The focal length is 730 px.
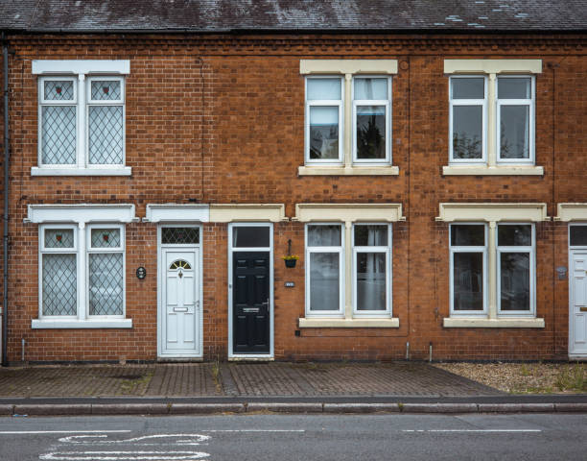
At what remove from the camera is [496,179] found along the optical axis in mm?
15523

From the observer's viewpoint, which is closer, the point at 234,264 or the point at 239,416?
the point at 239,416

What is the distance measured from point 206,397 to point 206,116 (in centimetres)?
634

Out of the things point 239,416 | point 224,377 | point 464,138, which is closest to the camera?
point 239,416

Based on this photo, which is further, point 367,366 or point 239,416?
point 367,366

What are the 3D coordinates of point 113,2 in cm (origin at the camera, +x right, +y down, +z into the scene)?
(-401, -508, 1619)

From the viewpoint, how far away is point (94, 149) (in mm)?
15344

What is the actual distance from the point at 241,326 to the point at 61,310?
378cm

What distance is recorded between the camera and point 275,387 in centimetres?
1239

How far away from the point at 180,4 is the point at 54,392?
29.3ft

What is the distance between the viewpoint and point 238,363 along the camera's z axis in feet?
49.6

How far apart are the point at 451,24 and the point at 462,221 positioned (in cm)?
423

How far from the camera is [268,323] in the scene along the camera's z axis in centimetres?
1535

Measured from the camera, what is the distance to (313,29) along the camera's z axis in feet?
49.8

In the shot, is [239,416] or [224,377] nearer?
[239,416]

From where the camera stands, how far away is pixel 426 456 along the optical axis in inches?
317

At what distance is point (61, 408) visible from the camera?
1073cm

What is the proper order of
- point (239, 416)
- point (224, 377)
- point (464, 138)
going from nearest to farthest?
point (239, 416), point (224, 377), point (464, 138)

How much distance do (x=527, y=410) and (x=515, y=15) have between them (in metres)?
9.05

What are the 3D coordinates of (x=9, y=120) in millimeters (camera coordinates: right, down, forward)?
(-5919, -2286, 15102)

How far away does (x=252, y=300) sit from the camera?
15359 mm

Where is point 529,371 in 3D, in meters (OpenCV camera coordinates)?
(4.70, 2.79, 14.41)

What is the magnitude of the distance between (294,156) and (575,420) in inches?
305
